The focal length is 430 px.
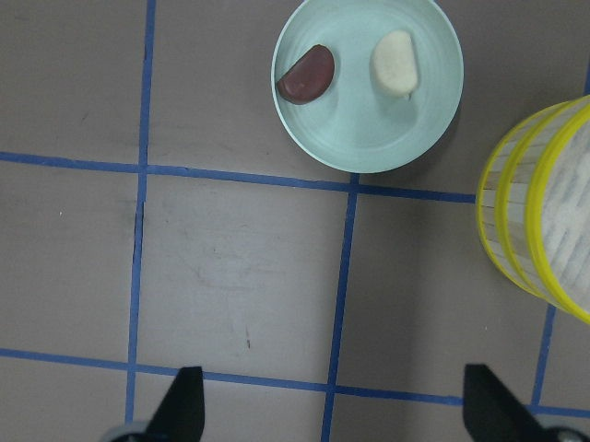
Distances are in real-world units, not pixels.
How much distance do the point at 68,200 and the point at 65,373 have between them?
213mm

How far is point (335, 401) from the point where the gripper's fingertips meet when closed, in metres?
0.39

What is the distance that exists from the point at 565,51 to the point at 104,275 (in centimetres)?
57.7

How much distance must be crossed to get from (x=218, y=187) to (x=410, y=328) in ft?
0.91

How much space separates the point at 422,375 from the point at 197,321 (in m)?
0.27

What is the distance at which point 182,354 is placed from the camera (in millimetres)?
511

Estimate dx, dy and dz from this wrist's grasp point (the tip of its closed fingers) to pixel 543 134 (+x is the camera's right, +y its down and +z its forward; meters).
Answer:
(0.206, -0.135, 0.220)

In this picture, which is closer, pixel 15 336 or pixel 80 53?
pixel 80 53

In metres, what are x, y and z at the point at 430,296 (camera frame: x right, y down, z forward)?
(0.151, 0.088, 0.493)

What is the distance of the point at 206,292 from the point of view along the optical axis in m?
0.50

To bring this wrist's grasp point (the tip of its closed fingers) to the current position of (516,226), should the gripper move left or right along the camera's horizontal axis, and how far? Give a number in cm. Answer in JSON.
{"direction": "right", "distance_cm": 18.3}

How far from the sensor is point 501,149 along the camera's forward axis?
457 mm

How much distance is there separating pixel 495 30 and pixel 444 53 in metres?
0.07

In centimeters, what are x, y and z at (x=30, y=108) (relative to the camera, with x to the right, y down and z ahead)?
(-30.7, -12.9, 48.7)

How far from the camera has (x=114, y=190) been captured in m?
0.49

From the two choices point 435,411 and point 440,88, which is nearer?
point 440,88

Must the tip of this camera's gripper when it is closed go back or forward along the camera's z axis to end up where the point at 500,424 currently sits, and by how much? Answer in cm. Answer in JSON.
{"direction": "back", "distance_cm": 4.1}

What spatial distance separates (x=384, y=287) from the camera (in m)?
0.49

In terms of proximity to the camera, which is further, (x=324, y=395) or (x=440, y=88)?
(x=324, y=395)

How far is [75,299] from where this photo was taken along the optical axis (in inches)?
20.04

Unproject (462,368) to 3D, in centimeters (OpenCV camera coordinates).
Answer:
(19.2, 17.5, 50.0)

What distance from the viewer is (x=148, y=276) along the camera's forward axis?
1.650 feet

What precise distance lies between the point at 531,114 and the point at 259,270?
349 mm

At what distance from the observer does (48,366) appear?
51.9 cm

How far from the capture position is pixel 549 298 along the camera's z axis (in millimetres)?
394
